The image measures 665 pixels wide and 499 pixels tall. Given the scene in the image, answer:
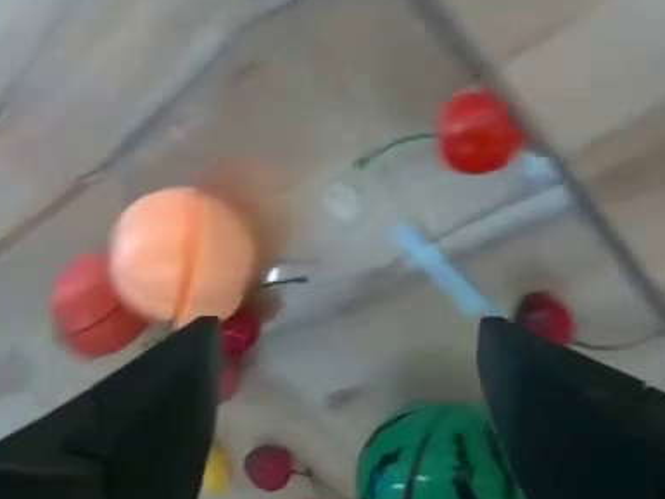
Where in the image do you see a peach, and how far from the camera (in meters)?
(180, 256), 0.188 meters

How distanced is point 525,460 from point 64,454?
0.069 metres

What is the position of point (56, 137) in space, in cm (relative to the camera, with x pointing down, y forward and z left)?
(-4.9, 24.1, 12.1)

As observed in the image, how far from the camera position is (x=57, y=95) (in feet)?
0.760

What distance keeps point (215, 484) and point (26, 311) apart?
0.136 metres

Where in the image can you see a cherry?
[477,132]

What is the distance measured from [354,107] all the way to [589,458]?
0.147 meters

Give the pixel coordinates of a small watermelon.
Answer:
(441,487)

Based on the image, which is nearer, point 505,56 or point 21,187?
point 505,56

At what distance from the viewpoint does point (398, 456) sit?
0.629 ft

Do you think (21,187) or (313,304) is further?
(21,187)

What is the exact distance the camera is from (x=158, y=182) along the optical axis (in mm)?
234

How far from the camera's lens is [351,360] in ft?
0.793

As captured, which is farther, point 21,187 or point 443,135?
point 21,187

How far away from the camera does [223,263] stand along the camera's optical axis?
0.626 ft

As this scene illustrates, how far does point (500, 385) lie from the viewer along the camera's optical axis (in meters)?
0.099

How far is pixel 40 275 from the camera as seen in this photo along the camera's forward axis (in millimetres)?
278

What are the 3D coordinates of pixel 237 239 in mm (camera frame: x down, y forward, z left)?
(-4, 195, 33)

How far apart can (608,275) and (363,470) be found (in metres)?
0.110

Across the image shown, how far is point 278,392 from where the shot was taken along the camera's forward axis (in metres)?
0.262
